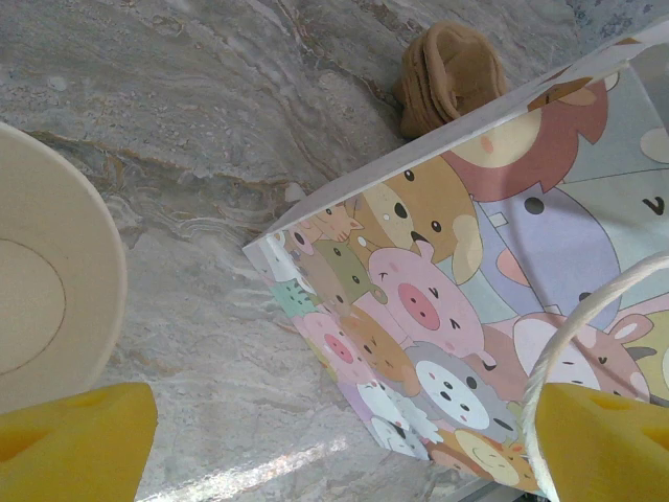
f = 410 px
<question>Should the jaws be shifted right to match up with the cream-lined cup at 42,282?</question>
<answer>No.</answer>
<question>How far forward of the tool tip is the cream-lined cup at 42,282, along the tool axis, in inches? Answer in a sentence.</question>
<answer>Along the gripper's pointing direction, the cream-lined cup at 42,282 lies ahead of the fingertips by 3.6 inches.</answer>
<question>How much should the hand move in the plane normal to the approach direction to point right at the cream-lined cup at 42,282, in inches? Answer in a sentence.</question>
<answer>To center the cream-lined cup at 42,282 on the tool axis, the gripper moves 5.4 inches left and 0.8 inches down.</answer>
